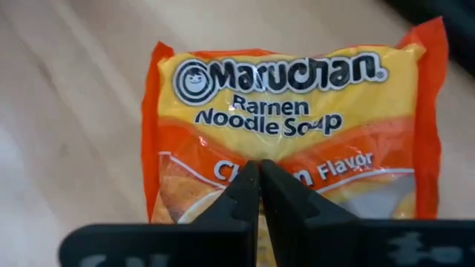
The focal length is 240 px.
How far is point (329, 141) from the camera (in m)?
0.107
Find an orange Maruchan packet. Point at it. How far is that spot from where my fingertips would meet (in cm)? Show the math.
Where the fingertips would meet: pixel (261, 174), depth: about 10.9 cm
Orange Maruchan packet: pixel (329, 113), depth: about 10.8 cm
Forward = object depth - fingertip depth = 10.8 - 10.9 = -0.1 cm
Right of the fingertips: about 3.0 cm
Down from the fingertips: about -2.7 cm
Total distance = sqrt(forward^2 + right^2 + down^2) = sqrt((-0.1)^2 + 3.0^2 + (-2.7)^2) = 4.0 cm
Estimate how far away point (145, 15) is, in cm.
15.6
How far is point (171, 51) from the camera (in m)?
0.129
